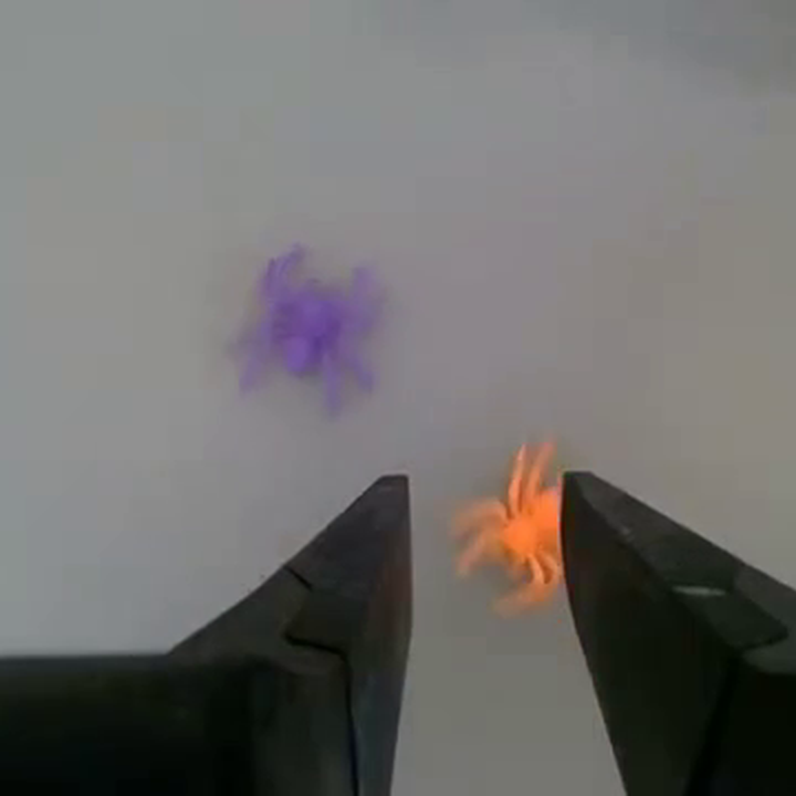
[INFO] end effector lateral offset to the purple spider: 1.3 inches left
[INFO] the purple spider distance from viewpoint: 5.9 inches
